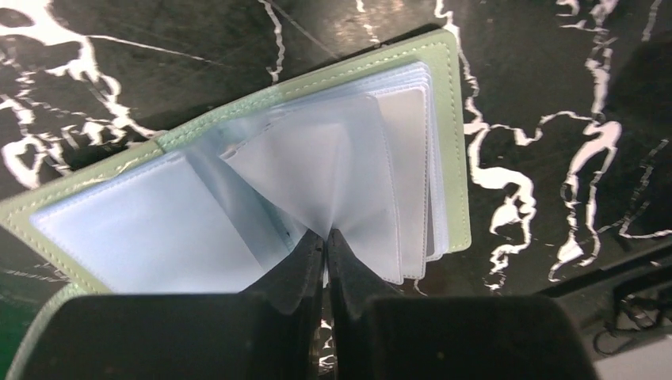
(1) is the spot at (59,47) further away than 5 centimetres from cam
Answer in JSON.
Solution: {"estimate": true}
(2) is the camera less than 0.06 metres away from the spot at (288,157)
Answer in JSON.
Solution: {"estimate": false}
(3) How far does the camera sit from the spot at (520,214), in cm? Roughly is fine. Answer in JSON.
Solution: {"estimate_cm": 17}
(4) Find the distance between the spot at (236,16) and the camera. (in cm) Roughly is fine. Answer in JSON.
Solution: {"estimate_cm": 10}
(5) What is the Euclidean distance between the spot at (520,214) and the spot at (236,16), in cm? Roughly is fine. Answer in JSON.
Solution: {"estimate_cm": 15}
